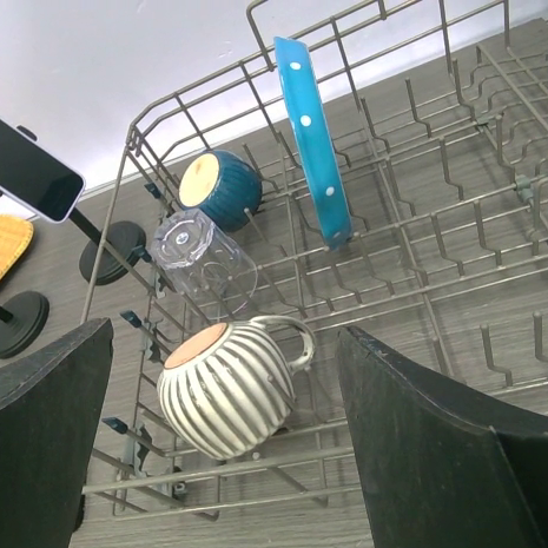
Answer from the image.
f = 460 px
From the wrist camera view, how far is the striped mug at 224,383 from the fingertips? roughly 6.5 in
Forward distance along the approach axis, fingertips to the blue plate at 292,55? roughly 11.0 in
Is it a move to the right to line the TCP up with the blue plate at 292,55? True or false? true
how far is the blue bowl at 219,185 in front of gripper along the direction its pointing roughly 11.5 in
